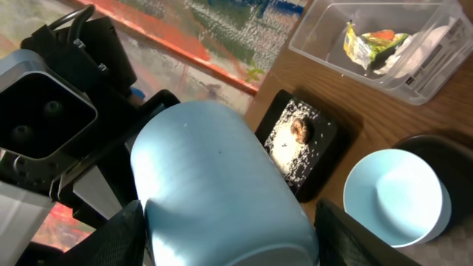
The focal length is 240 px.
The gripper backs away from the small light-blue bowl at 396,198 by moving to the left.
In the image, the black tray at 321,162 is, relative to the small light-blue bowl at 396,198, on the left.
